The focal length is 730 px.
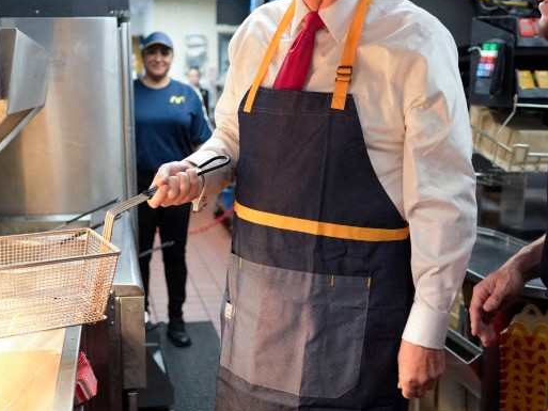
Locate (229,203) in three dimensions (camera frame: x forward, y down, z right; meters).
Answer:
(9.19, -0.03, -0.56)

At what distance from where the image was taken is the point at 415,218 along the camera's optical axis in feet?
5.15

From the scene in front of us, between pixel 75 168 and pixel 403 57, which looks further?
pixel 75 168

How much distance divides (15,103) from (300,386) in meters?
0.93

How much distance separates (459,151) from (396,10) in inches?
14.0

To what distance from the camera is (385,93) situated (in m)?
1.59

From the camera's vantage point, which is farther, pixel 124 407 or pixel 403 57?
pixel 124 407

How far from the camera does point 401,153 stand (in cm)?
161

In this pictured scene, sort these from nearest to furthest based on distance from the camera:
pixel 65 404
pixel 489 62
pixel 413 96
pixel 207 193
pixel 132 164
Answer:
1. pixel 65 404
2. pixel 413 96
3. pixel 207 193
4. pixel 489 62
5. pixel 132 164

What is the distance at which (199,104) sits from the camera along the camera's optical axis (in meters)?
4.75

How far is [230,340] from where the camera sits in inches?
69.8

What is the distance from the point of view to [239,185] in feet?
5.83

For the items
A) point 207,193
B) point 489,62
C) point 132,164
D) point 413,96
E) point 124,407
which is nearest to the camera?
point 413,96

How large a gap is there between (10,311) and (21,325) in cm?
4

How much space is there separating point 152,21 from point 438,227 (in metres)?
13.5

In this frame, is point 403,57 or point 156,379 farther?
point 156,379

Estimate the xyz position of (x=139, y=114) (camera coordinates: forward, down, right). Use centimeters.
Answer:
(454, -57, -84)

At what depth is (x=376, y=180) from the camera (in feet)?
5.26

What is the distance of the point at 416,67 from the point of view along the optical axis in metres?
1.57

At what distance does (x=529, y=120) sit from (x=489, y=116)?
0.50ft

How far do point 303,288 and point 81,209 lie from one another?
5.59ft

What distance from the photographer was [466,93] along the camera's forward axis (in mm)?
2994

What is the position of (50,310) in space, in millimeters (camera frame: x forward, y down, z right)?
(1509, 214, -458)
